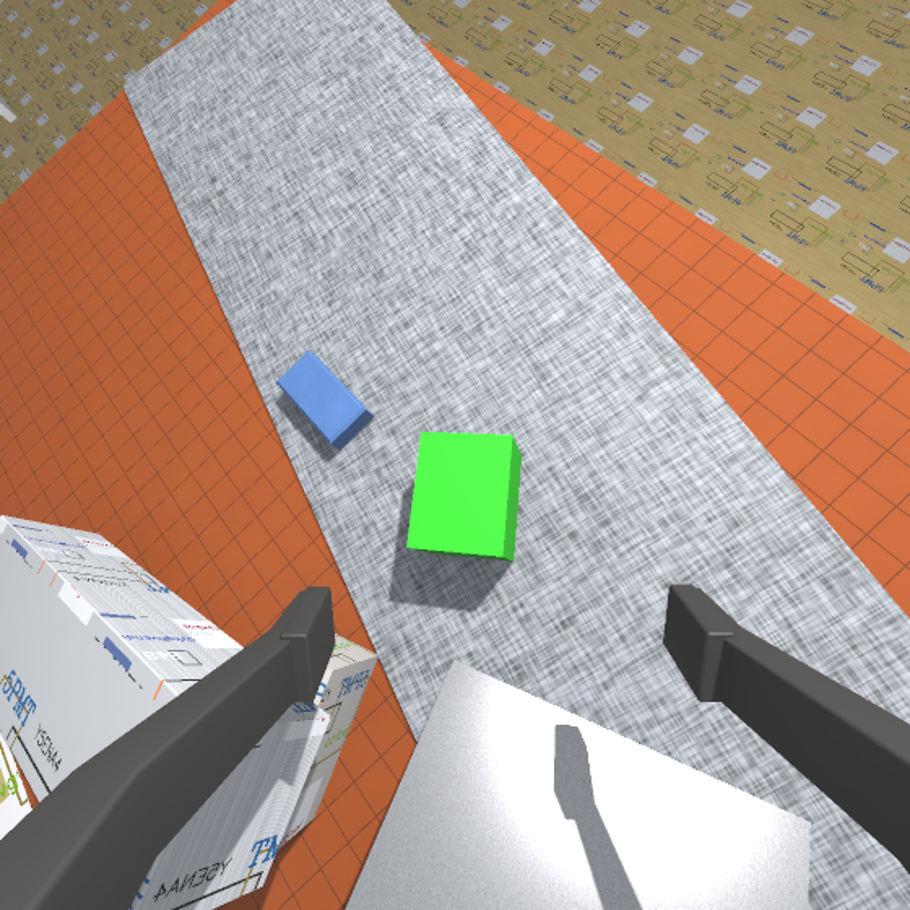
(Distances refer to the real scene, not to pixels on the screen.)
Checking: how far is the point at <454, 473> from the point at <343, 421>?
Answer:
7.7cm
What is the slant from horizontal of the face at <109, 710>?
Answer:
17 degrees
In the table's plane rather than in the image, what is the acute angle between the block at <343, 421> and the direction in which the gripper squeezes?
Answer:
47 degrees
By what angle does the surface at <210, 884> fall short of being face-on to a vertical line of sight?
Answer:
73 degrees
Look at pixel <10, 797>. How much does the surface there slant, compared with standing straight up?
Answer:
90 degrees
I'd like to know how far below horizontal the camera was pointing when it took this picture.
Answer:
70 degrees
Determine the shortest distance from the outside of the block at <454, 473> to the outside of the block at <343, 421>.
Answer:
4.4cm
